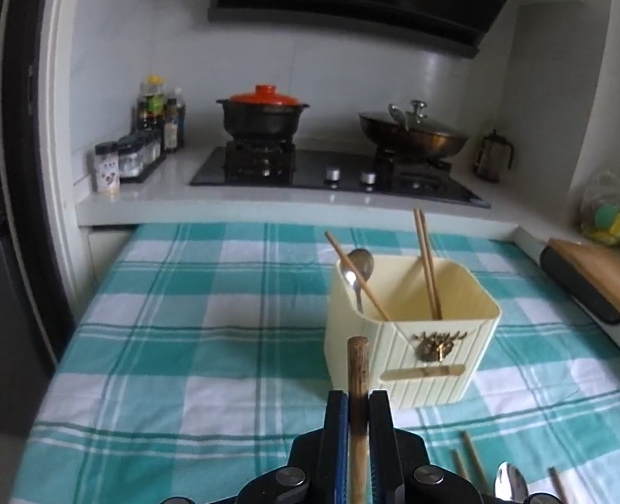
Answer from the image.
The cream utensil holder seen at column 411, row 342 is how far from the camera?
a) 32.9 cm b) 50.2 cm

a)

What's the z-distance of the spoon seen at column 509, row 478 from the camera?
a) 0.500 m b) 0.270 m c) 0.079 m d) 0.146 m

b)

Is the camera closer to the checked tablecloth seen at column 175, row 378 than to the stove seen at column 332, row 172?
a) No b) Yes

b)

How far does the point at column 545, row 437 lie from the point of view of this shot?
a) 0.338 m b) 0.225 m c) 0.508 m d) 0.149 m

a)

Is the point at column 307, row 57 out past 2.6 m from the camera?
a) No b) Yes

a)

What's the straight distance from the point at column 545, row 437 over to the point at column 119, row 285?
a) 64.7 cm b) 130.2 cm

a)

